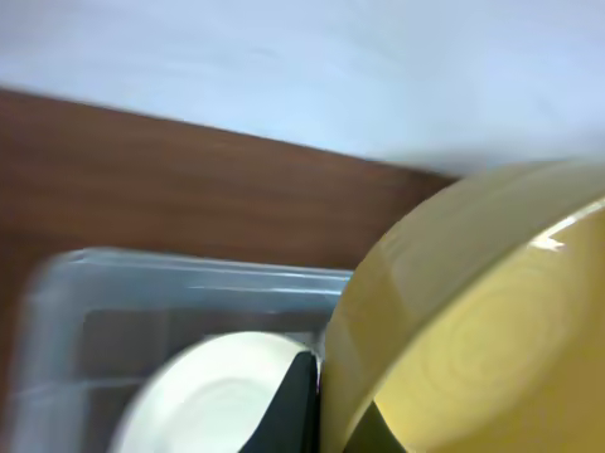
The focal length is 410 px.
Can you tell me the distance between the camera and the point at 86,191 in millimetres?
425

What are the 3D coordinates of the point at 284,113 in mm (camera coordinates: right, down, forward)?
(-21, -135, 492)

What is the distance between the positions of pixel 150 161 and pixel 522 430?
43.3cm

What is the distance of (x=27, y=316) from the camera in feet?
1.213

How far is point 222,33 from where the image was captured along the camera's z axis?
0.373 m

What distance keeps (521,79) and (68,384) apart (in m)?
0.556

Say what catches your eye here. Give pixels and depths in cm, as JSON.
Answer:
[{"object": "container", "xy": [161, 313], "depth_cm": 41.3}, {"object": "cream bowl", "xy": [206, 397], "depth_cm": 37.7}, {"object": "yellow bowl", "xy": [527, 313], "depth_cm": 12.9}]

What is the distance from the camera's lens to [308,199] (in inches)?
21.12

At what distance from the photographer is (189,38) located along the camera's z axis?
1.233 ft

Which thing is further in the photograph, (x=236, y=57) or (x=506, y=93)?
(x=506, y=93)

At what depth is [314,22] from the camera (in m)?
0.366

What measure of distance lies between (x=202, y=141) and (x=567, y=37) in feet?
1.352

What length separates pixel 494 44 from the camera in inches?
15.79

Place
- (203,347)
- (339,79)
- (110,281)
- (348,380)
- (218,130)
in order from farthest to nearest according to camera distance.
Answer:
(218,130), (339,79), (203,347), (110,281), (348,380)

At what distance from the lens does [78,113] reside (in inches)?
17.60

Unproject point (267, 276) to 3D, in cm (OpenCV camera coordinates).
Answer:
(-2.8, 4.1, 34.1)

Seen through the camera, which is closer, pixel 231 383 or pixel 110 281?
pixel 110 281

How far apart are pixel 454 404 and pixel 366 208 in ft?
1.477
